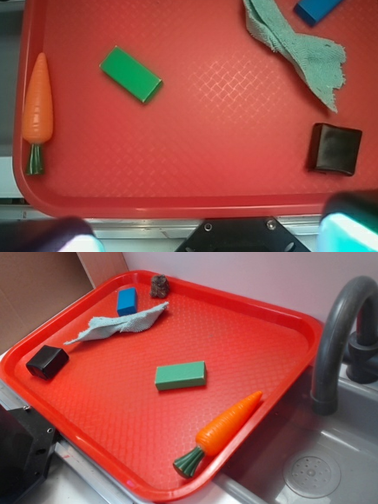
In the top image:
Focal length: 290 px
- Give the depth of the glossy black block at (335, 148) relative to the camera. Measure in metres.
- approx. 0.273 m
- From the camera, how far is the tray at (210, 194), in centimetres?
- approx. 28.8 cm
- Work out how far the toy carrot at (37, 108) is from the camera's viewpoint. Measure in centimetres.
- approx. 27.9 cm
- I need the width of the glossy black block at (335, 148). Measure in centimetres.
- approx. 4.6 cm
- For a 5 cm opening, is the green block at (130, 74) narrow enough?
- yes
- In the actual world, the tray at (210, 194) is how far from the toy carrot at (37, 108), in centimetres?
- approx. 19.3 cm
